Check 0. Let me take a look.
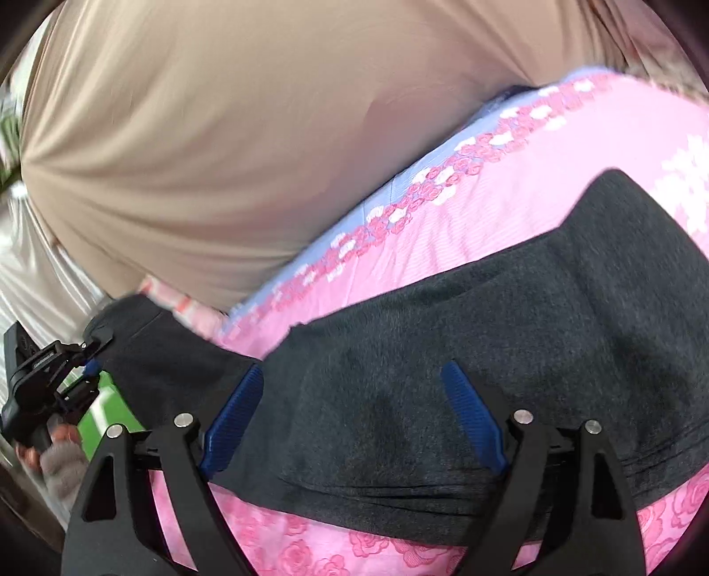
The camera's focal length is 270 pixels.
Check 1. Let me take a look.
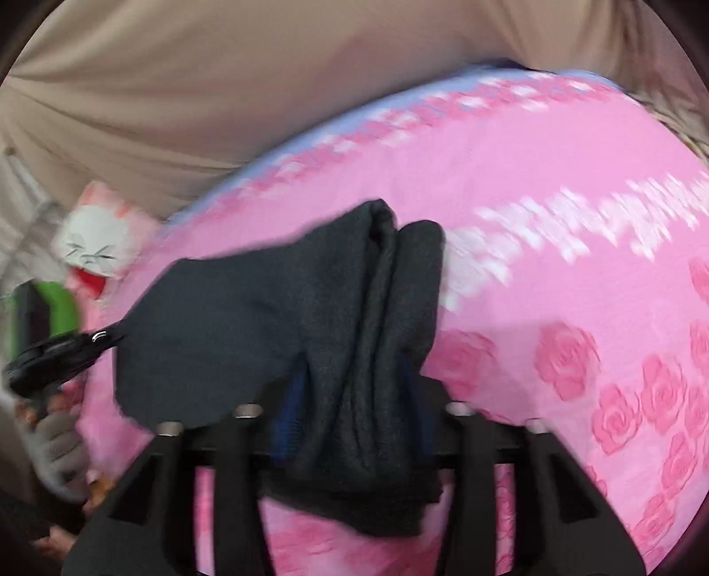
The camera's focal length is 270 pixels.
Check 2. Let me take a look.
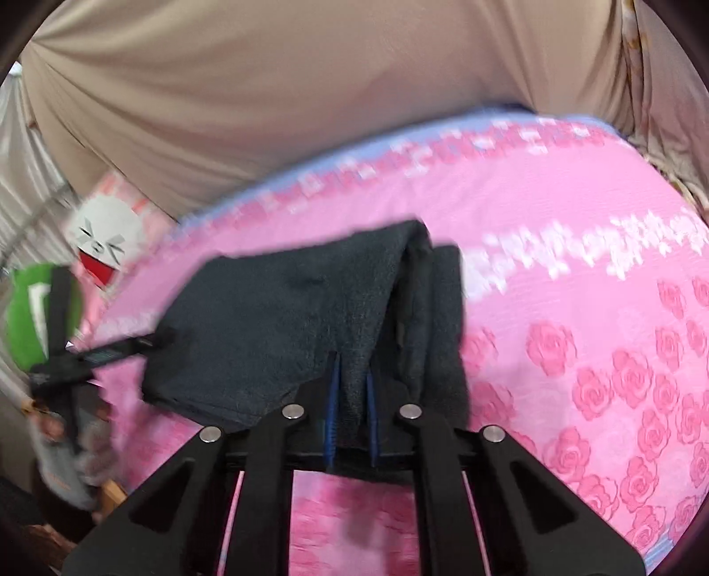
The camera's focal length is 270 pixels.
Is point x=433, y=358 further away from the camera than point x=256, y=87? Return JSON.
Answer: {"answer": false}
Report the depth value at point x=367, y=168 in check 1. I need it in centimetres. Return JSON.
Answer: {"answer_cm": 28.2}
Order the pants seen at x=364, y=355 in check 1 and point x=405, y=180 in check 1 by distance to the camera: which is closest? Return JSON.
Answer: {"answer": "pants seen at x=364, y=355 in check 1"}
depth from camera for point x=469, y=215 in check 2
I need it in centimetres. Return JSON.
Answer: {"answer_cm": 24.8}
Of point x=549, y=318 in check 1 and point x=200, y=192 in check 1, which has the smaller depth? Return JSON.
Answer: {"answer": "point x=549, y=318 in check 1"}
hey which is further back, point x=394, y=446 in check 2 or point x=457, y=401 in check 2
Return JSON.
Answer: {"answer": "point x=457, y=401 in check 2"}
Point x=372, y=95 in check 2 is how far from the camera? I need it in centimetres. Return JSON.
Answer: {"answer_cm": 38.6}
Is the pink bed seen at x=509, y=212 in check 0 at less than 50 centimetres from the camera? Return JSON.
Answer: {"answer": true}
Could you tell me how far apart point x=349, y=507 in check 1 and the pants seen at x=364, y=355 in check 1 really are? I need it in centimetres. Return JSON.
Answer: {"answer_cm": 6.8}
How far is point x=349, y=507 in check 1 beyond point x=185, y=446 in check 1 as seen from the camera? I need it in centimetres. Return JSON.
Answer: {"answer_cm": 2.3}
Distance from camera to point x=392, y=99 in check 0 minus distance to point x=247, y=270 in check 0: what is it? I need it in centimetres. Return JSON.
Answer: {"answer_cm": -31.9}
